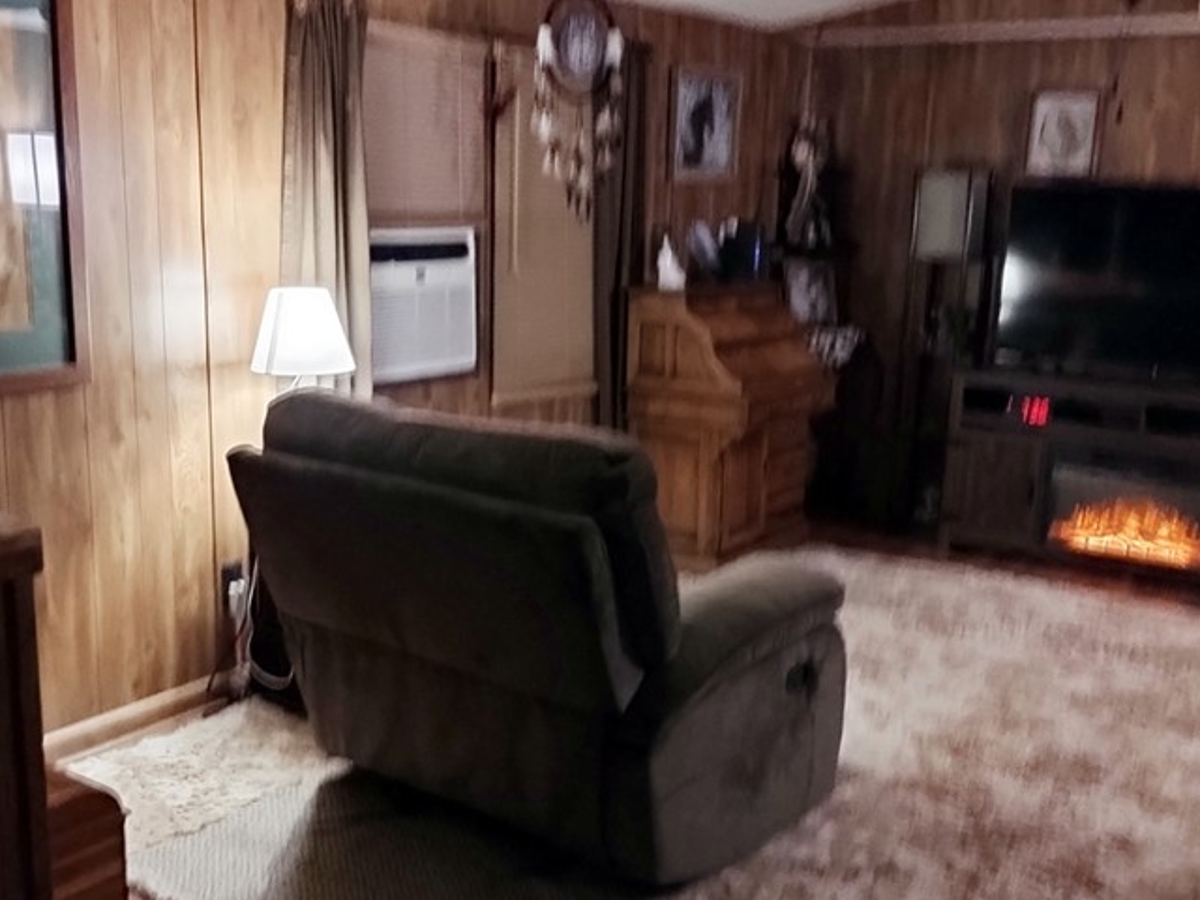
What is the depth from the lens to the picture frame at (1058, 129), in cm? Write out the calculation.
Edges: (1062, 90), (1062, 178)
True span across the line of sight ≈ 36.3 cm
Span in the image = 178 − 90 = 88 px
Focal length ≈ 1380 px
Depth = focal length × true span ÷ span in the image = 1380 × 36.3 ÷ 88 = 569.2 cm
